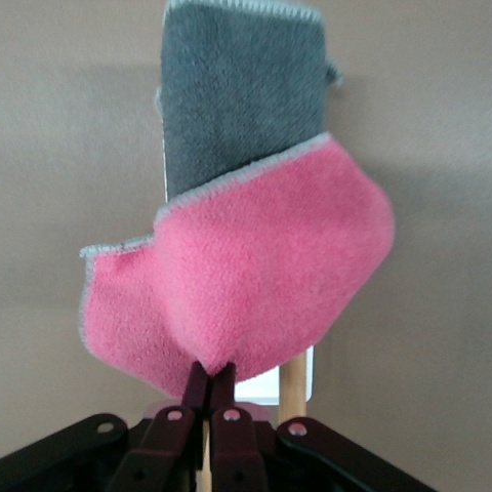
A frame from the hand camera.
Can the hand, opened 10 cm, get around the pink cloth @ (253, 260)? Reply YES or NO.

YES

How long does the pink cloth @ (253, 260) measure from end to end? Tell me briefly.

Looks like 15.4 cm.

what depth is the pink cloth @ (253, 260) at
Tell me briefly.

Maybe 16.0 cm.

